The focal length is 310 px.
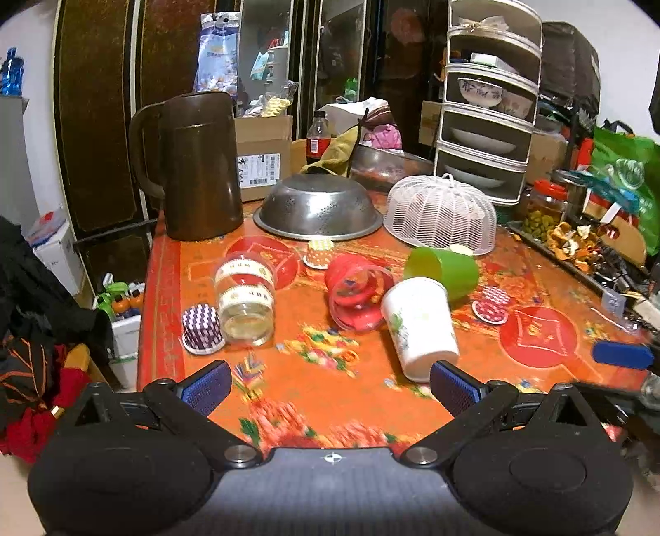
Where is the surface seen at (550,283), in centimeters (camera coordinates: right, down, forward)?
(40.0, -1.4, 44.9)

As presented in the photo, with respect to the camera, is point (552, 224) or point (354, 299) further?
point (552, 224)

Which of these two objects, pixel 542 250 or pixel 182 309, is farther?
pixel 542 250

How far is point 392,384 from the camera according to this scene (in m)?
0.278

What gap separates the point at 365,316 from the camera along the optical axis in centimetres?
33.4

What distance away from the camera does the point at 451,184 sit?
20.08 inches

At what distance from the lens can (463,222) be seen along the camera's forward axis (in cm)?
46.5

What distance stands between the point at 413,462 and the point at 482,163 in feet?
2.361

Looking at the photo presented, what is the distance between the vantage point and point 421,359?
0.249m

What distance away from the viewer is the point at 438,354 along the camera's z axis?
24.7cm

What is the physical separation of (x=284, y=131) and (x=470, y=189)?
417 millimetres

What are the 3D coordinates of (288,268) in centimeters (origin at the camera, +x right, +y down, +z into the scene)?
(-5.8, -3.3, 43.7)

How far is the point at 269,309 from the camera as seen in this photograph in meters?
0.294

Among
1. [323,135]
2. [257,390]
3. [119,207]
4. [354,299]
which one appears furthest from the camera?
[119,207]

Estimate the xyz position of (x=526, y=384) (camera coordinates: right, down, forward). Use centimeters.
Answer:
(21.6, 10.1, 27.4)

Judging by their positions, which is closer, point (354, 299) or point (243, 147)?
point (354, 299)

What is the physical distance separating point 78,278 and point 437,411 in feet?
4.063

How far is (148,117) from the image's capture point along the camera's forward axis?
381 mm

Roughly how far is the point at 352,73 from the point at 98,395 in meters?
1.394

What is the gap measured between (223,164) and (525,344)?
541mm

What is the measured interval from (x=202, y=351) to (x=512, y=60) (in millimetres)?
784

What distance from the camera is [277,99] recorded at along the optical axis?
24.45 inches

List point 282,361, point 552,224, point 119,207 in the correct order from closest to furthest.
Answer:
point 282,361 < point 552,224 < point 119,207
